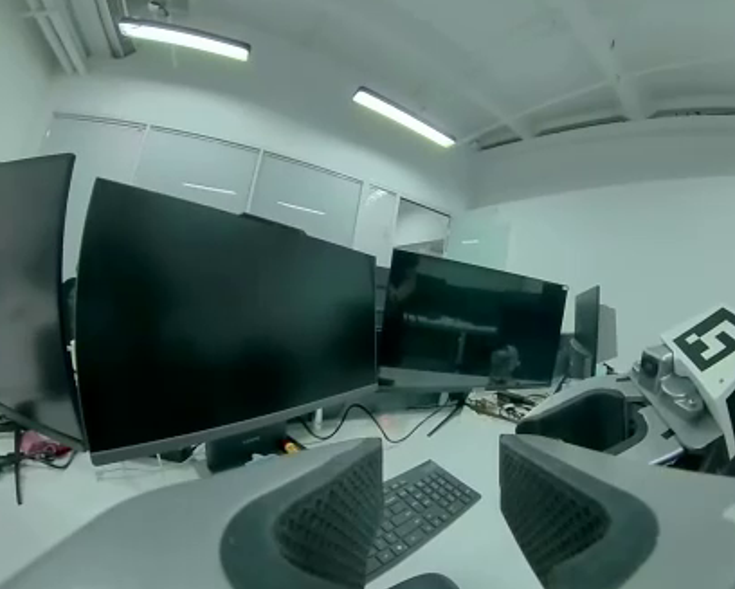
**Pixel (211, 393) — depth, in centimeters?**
Close to 36.5cm.

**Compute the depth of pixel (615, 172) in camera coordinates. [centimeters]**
It's 199.1cm away.

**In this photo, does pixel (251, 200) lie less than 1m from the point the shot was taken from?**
no

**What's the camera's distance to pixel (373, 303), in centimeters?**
Its depth is about 65.4cm.

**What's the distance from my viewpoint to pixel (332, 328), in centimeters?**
Maybe 54.9cm.

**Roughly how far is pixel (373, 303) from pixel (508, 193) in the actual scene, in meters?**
It comes to 3.454m.

